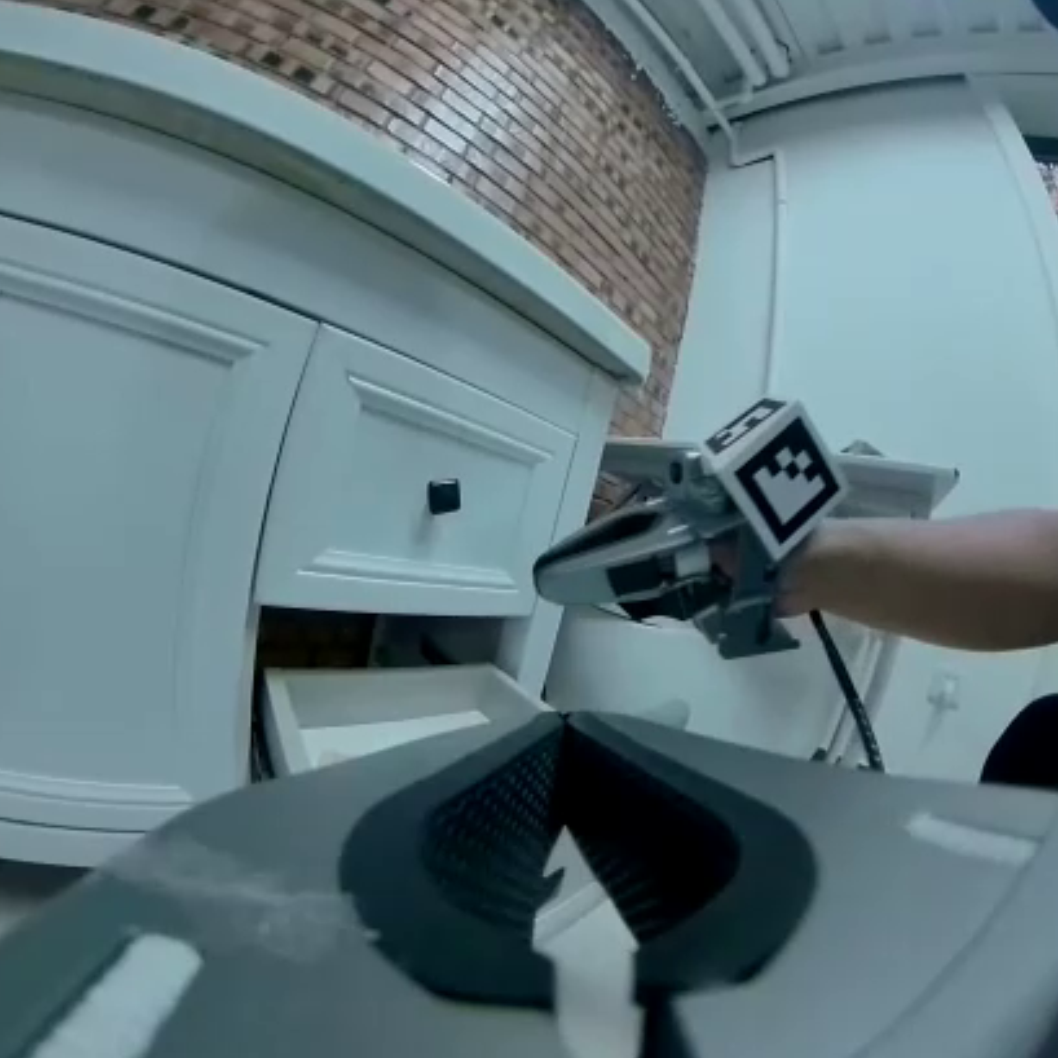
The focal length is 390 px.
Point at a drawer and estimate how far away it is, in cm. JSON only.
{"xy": [350, 534], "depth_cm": 30.8}
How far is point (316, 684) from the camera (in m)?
0.327
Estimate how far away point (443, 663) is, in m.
0.528
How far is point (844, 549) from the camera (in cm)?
20.9
